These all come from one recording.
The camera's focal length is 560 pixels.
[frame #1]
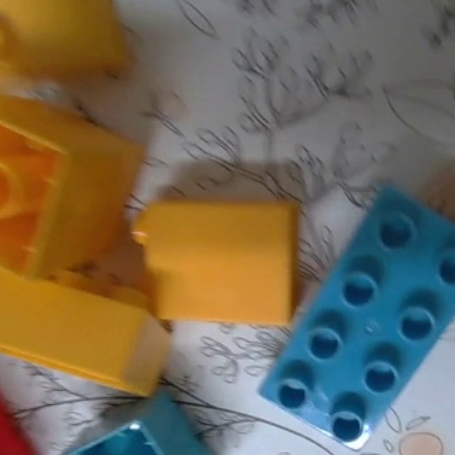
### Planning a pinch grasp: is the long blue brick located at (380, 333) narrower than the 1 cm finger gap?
no

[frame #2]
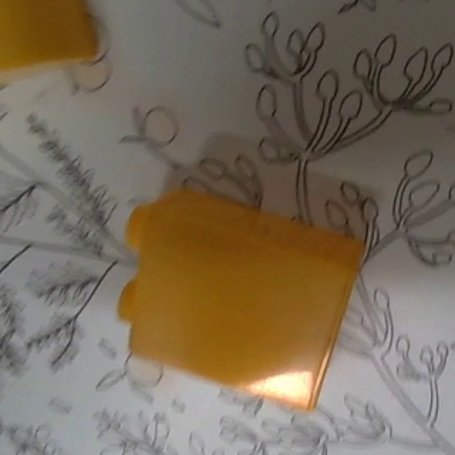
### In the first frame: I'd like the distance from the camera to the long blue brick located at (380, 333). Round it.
I'd estimate 14 cm.

